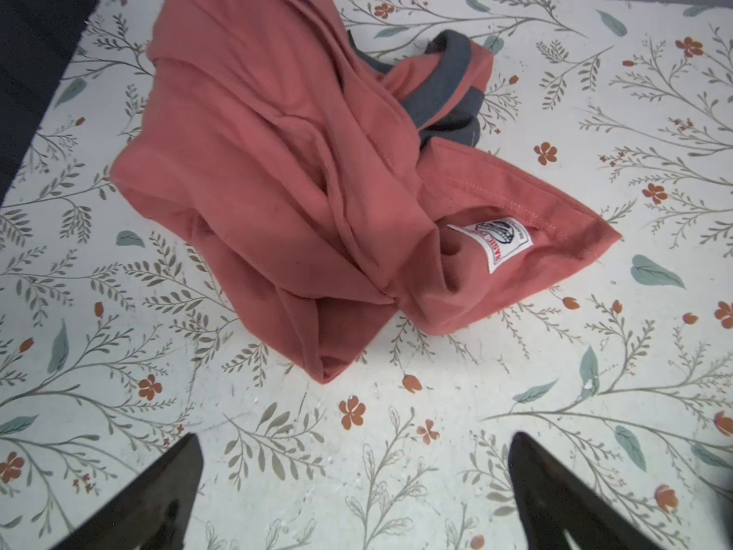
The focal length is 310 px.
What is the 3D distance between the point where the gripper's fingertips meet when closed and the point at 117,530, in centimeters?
5.7

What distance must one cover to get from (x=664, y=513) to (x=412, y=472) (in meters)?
0.13

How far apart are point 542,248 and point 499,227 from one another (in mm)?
44

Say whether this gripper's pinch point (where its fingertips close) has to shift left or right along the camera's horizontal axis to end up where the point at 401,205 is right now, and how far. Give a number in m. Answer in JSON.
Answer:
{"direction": "right", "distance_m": 0.023}

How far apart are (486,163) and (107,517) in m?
0.22

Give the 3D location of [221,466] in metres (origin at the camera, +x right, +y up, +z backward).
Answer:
(-0.085, -0.105, -0.178)

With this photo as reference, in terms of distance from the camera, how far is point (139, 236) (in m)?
0.21

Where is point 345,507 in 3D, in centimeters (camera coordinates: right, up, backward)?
(-1.2, -12.2, -17.3)

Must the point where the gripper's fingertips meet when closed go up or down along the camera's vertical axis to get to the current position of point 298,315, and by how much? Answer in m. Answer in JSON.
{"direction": "up", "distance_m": 0.030}

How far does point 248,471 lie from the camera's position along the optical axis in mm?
177

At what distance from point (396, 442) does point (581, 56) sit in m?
0.30

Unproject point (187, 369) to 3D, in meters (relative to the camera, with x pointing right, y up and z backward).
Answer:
(-0.114, -0.056, -0.192)

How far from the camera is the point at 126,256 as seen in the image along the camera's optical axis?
0.690ft

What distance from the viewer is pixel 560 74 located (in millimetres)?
244

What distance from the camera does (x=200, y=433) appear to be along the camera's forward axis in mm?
182

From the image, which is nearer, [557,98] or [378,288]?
[378,288]

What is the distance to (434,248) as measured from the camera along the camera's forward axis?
16.7 cm

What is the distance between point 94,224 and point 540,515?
0.29m

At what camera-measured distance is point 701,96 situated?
0.774ft

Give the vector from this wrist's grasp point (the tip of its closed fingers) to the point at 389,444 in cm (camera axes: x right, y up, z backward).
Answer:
(1.8, -4.1, -8.7)

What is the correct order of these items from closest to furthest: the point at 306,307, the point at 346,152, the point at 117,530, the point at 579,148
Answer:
the point at 117,530
the point at 346,152
the point at 306,307
the point at 579,148

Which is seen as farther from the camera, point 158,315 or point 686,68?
point 686,68

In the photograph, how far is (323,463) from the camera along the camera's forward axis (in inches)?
7.01

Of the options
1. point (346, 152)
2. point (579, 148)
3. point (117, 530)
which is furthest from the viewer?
point (579, 148)

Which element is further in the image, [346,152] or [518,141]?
[518,141]

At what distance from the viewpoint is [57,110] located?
24.1 cm
